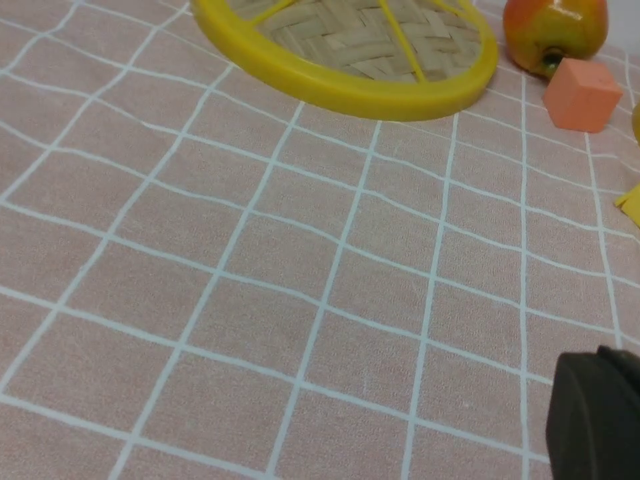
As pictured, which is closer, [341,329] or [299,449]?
[299,449]

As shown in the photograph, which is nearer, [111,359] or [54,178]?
[111,359]

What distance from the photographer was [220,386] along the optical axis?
226 mm

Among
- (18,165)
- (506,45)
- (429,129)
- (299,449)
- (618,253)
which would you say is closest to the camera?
(299,449)

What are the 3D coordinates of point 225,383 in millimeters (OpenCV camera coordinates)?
(-35, 53, 227)

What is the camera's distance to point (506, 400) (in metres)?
0.250

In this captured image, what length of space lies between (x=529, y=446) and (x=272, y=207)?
0.157m

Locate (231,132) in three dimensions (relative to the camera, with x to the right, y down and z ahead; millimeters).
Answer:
(-47, -57, 326)

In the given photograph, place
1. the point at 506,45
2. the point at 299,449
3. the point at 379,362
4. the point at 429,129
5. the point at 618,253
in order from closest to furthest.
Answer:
1. the point at 299,449
2. the point at 379,362
3. the point at 618,253
4. the point at 429,129
5. the point at 506,45

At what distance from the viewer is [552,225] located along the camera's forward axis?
0.339m

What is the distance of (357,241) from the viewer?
0.962ft

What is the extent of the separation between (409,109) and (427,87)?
0.84 inches

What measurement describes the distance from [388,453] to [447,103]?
0.237 metres

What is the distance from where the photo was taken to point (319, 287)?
268mm

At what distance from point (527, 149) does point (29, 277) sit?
295 mm

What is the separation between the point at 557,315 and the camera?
291 millimetres

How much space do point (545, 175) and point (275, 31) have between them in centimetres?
18.8

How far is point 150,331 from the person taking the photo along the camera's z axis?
235 mm

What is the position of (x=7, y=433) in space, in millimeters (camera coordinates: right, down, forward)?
(-99, 62, 199)

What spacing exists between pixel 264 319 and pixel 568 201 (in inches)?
8.39

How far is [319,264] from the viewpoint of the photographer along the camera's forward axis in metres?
0.278

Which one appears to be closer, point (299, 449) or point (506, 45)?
point (299, 449)

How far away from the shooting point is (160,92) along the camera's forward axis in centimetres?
33.3
